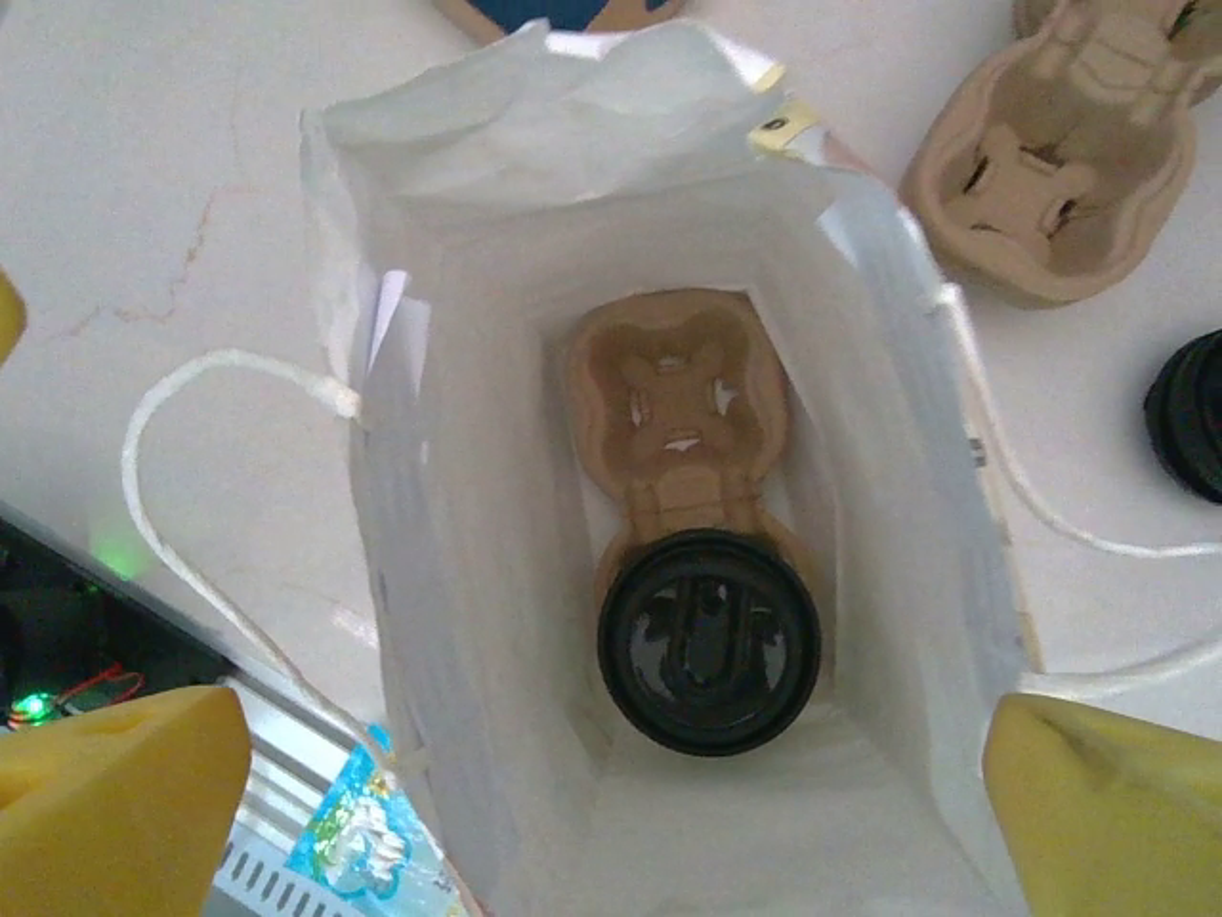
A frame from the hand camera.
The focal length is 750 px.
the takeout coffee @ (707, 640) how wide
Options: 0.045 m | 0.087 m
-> 0.087 m
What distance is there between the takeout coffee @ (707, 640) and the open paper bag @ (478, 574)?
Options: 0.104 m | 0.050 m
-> 0.104 m
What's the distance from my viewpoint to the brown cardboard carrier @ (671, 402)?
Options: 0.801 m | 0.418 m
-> 0.418 m
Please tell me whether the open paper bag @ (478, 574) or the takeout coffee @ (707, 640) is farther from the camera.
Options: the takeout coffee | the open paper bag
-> the takeout coffee
